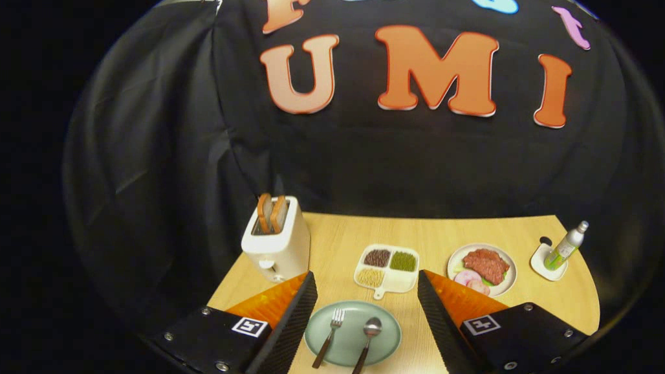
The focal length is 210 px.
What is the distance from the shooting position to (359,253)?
590 millimetres

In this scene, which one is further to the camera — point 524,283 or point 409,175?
point 409,175

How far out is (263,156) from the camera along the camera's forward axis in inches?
35.75

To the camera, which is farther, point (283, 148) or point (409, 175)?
point (283, 148)

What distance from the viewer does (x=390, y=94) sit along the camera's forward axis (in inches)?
21.71

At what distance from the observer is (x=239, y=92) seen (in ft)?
2.404

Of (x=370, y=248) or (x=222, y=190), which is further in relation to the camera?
(x=222, y=190)

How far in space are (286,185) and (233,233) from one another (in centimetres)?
40.2

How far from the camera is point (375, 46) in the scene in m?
0.472

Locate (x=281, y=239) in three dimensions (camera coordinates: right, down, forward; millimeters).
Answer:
(-117, 130, 448)

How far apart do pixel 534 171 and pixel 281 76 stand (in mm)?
983

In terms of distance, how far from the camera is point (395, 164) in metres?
0.697

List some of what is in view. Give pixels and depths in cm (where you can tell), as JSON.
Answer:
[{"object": "small spray bottle", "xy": [566, 246]}, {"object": "pale green plate", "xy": [386, 324], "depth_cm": 34.9}, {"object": "wooden worktop", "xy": [518, 230], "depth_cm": 50.1}, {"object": "white divided dish", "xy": [387, 267], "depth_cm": 50.6}, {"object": "fork", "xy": [334, 324], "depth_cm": 37.5}, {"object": "white coaster", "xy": [559, 274]}]

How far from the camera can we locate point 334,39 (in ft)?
1.613

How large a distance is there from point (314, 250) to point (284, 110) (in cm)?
56.2

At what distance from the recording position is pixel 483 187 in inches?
24.43

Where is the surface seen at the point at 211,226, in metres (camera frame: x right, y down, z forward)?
(-0.583, 0.209, 0.873)

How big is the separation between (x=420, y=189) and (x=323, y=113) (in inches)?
18.28
